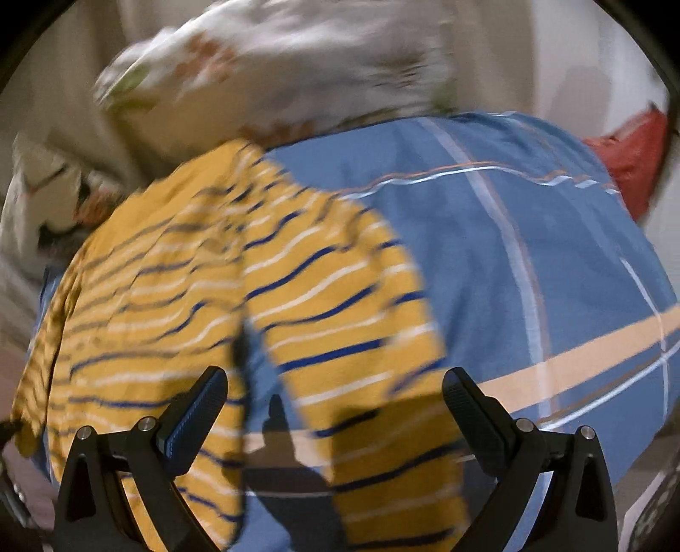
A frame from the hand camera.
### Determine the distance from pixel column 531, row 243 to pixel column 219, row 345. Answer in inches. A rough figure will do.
9 inches

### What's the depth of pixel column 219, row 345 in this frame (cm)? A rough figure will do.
15 centimetres

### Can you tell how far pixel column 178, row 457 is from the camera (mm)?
60 millimetres

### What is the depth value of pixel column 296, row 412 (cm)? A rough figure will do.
15 centimetres

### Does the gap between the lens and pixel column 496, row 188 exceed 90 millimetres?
yes

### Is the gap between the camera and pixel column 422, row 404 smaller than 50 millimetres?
no

